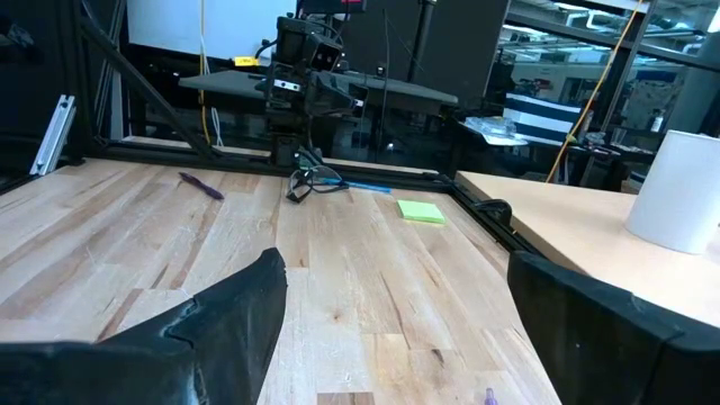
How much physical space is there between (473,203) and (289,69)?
43.1 cm

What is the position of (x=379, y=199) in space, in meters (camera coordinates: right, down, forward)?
(0.022, -0.008, 0.709)

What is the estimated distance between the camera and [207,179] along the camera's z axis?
25.76 inches

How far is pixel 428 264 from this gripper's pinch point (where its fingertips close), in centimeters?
39.8

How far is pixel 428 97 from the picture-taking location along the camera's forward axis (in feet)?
3.50

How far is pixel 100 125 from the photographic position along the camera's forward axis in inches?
26.88

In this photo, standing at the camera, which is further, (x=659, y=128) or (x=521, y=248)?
(x=659, y=128)

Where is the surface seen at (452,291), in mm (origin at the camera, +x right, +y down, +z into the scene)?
(103, 107, 443)

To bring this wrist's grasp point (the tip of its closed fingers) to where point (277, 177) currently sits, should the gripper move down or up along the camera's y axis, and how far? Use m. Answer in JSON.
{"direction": "up", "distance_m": 0.072}

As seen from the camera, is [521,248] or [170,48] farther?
[170,48]

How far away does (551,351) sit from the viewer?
0.281ft

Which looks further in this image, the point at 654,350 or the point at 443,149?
the point at 443,149

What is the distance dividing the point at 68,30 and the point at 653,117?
5590 millimetres

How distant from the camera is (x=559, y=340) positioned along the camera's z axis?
0.08 meters

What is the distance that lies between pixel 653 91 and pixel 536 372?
537.1cm

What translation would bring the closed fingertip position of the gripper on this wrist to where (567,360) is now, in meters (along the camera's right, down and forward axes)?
(0.033, 0.016, -0.029)

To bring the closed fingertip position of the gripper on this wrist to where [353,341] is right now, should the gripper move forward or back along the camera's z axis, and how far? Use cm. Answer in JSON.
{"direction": "forward", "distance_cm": 22.7}

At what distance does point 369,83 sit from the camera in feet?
3.36

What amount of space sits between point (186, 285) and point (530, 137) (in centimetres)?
237.3

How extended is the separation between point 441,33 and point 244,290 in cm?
339.1

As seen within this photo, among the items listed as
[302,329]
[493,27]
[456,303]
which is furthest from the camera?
[493,27]

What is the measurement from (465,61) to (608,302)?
11.282 ft

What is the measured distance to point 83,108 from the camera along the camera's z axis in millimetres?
632

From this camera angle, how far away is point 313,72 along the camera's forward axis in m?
0.55

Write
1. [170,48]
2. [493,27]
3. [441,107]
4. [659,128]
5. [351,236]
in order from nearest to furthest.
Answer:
1. [351,236]
2. [441,107]
3. [170,48]
4. [493,27]
5. [659,128]

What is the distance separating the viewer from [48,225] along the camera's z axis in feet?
1.41

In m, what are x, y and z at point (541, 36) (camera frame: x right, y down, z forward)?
(1.844, -1.779, 3.843)
